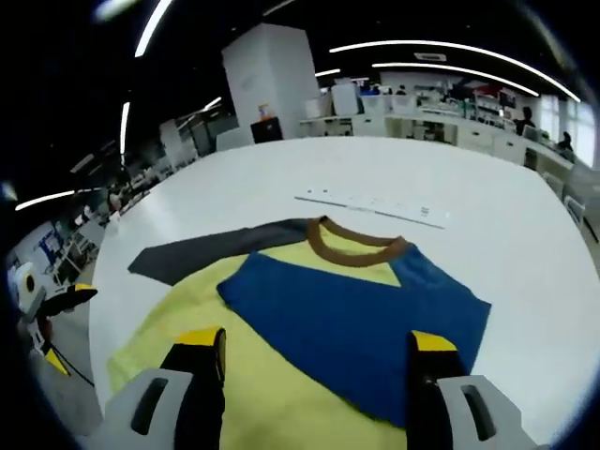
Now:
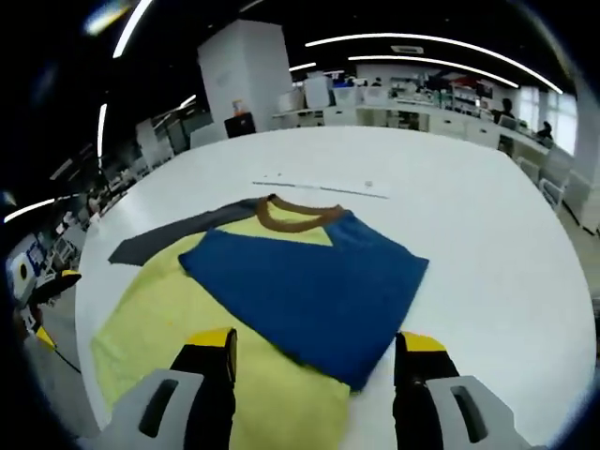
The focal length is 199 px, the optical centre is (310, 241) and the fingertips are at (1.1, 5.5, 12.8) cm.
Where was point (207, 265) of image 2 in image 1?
[252, 299]
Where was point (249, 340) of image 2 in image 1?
[306, 389]
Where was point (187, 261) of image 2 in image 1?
[226, 291]
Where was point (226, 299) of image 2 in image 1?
[275, 340]
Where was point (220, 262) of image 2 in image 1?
[270, 298]
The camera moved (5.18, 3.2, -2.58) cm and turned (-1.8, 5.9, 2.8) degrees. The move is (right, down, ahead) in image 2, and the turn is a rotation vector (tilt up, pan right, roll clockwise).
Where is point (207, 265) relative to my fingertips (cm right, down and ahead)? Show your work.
Match in image 1: (252, 299)
Lens distortion: small
With the camera's turn undone = (252, 299) rotated by (1.8, -5.9, -2.8) degrees = (233, 298)
Disparity in y = 298 - 265 = 33 px
Pixels from centre = 298 - 241 = 57 px
Depth = (focal length · move down - pixels from centre · move ahead) / disparity = (199 · 3.2 - 57 · (-2.58)) / 33 = (636.8 - (-147.06)) / 33 = 783.86 / 33 = 23.8 cm
Right of the camera ≈ -13.7 cm
Down from the camera ≈ 3.2 cm
From the fingertips = (right, down, depth) - fingertips = (-13.7, 3.2, 23.8) - (1.1, 5.5, 12.8) = (-14.8, -2.3, 11.0) cm
Between the fingers? no
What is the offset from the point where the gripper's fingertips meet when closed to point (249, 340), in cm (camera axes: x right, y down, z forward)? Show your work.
Match in image 1: (306, 389)
Lens distortion: too large to triangulate
Estimated depth ≈ 15.6 cm
Right of the camera ≈ -5.4 cm
Down from the camera ≈ 8.8 cm
From the fingertips = (right, down, depth) - fingertips = (-5.4, 8.8, 15.6) - (1.1, 5.5, 12.8) = (-6.5, 3.3, 2.8) cm
Between the fingers? no
